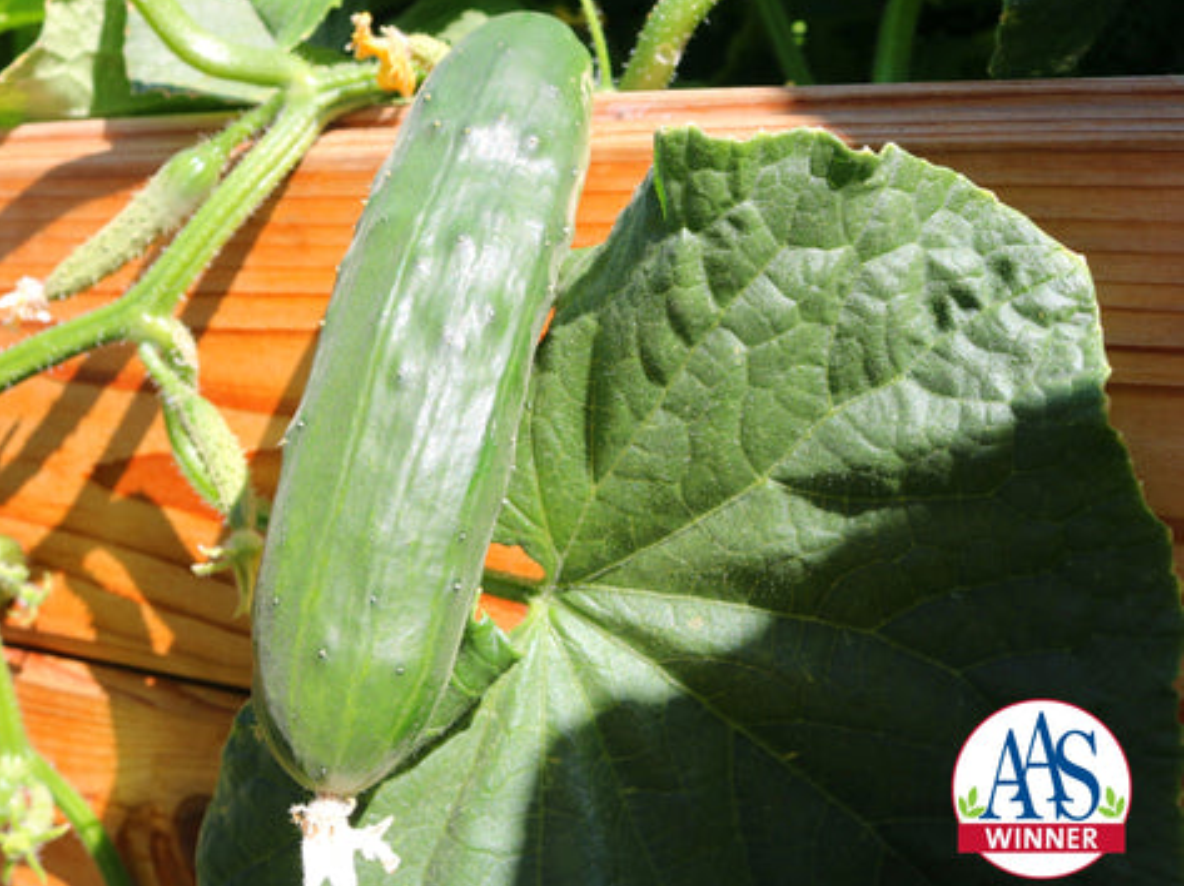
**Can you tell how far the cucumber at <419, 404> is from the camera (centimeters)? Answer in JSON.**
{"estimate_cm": 37.3}

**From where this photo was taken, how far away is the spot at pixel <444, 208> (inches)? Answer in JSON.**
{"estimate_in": 15.2}

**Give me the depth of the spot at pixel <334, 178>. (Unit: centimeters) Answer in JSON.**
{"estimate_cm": 46.8}

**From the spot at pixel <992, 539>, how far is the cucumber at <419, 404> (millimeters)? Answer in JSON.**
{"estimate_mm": 107}

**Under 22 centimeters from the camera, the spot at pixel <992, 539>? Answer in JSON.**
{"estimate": false}

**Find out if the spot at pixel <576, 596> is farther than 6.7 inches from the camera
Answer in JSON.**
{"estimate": true}

